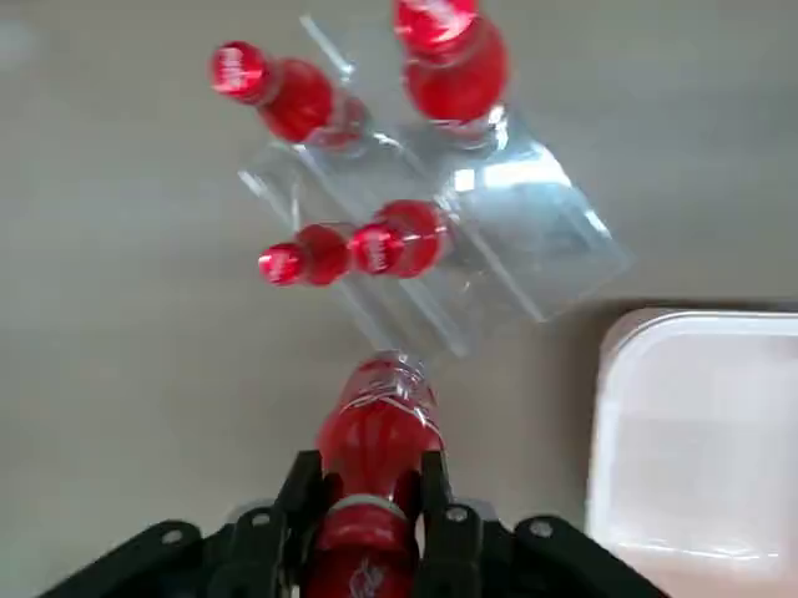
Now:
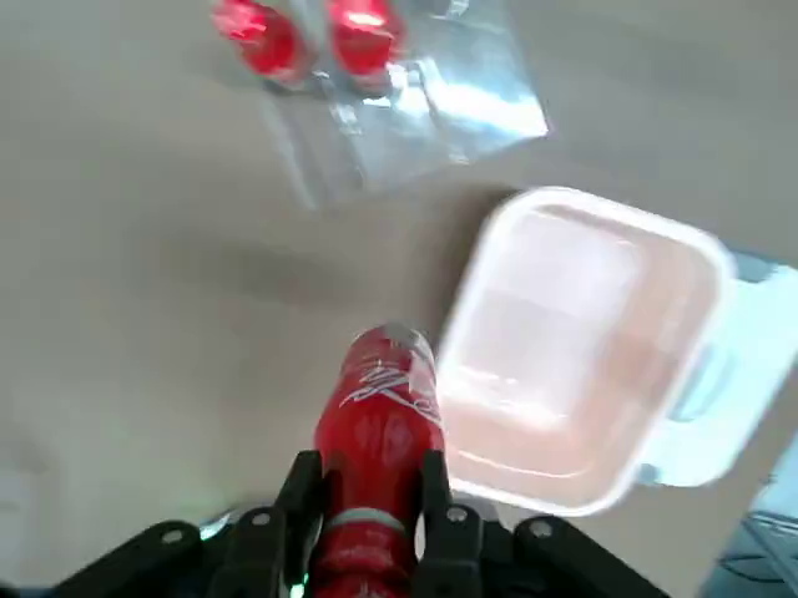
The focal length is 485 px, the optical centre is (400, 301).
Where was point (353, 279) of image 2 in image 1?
[473, 434]
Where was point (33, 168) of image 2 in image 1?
[166, 396]
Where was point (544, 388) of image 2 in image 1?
[744, 518]
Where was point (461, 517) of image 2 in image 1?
on the gripper
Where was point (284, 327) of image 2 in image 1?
hidden
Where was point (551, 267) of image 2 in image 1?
[702, 372]
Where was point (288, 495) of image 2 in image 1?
on the gripper
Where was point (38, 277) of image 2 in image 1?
[187, 489]
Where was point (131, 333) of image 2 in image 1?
hidden
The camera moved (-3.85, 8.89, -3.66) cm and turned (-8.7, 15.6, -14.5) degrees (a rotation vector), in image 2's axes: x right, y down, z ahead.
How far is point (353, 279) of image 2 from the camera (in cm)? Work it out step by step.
Match in image 1: (473, 434)
Lens distortion: small
Corrected for the turn = (473, 434) rotated by (8.7, -15.6, 14.5) degrees = (315, 355)
Parallax in y = 355 - 279 = 76 px
Pixels from centre = 355 - 301 = 54 px
Depth = (focal length · move down - pixels from centre · move ahead) / parallax = (485 · 8.89 - 54 · (-3.66)) / 76 = (4311.65 - (-197.64)) / 76 = 4509.29 / 76 = 59.3 cm
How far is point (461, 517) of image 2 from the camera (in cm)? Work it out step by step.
Match in image 1: it moves with the camera, so can't triangulate
Depth by eye ≈ 10.5 cm
